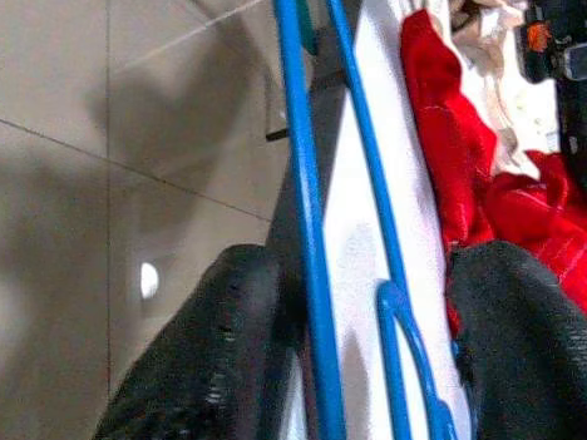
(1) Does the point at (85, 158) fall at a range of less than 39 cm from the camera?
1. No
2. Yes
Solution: 1
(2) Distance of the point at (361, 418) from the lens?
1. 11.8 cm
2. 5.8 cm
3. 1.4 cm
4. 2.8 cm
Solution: 1
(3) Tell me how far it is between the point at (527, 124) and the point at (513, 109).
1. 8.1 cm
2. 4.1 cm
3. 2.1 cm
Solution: 2
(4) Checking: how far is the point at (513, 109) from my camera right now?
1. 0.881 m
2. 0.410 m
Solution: 2
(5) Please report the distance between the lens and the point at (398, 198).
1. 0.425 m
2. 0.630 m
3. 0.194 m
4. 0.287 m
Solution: 3
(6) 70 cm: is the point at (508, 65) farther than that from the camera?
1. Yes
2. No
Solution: 2
